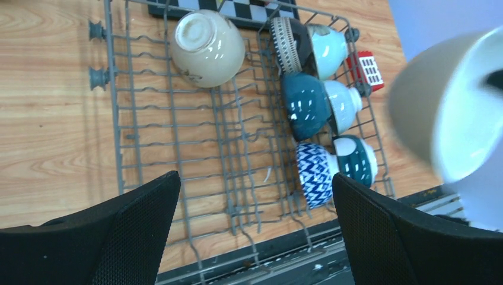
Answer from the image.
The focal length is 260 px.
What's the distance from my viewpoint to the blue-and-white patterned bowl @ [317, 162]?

I'd estimate 15.7 in.

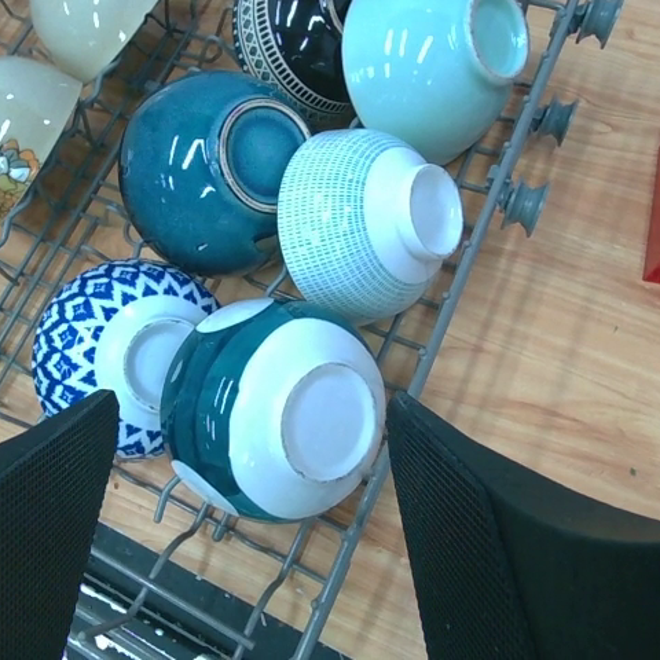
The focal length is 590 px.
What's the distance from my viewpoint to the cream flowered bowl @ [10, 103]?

I'd estimate 13.8 in.

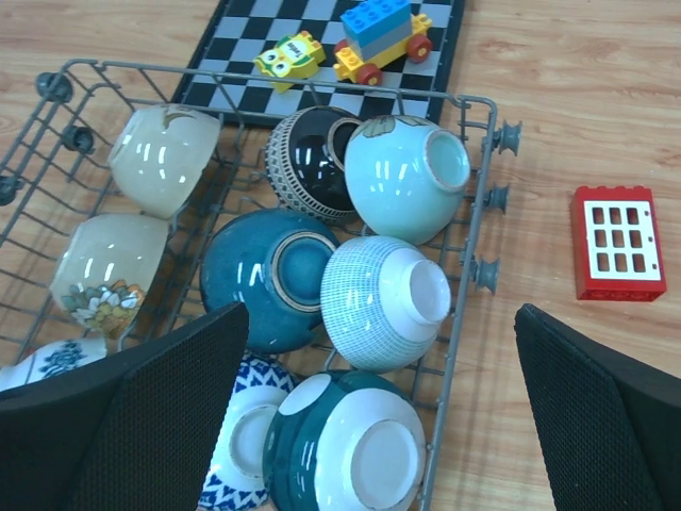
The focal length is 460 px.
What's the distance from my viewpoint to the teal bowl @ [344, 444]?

I'd estimate 10.9 in.

